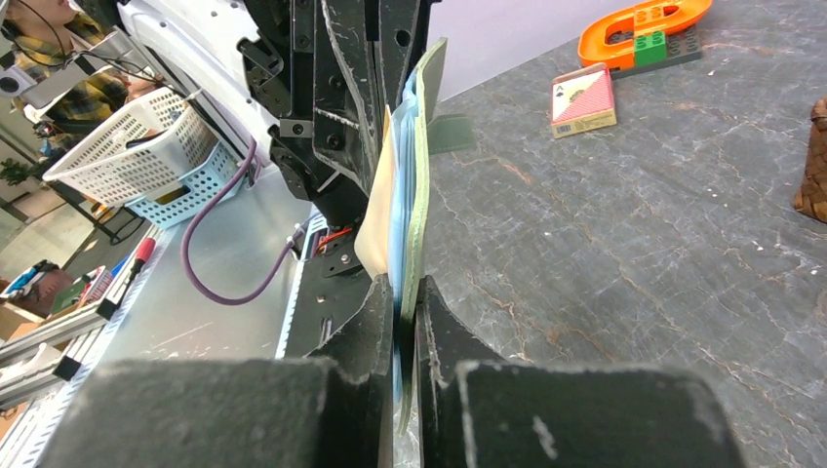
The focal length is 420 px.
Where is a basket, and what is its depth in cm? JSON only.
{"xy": [113, 173], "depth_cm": 72.7}
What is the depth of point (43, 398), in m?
0.59
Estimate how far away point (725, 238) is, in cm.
30.3
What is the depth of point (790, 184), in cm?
30.9
